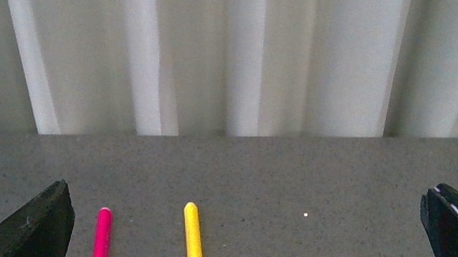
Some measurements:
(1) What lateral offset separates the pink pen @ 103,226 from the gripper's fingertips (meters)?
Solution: Close to 0.121m left.
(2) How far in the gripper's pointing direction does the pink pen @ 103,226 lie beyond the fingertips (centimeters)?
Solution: Approximately 26.1cm.
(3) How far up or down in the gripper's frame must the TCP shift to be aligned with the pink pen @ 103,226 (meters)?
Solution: Shift 0.286m down.
